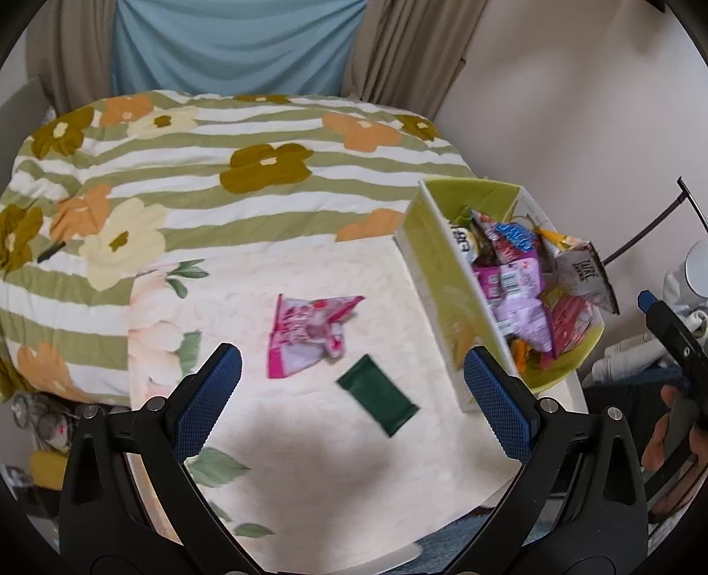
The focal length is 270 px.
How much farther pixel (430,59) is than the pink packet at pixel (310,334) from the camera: 30.9 inches.
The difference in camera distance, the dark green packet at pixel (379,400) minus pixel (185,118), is -16.4 inches.
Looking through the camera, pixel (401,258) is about 16.6 inches away.
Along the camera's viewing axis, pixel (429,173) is 35.4 inches out.
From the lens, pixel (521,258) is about 11.6 inches away.
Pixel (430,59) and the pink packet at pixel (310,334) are 58.3 inches apart.
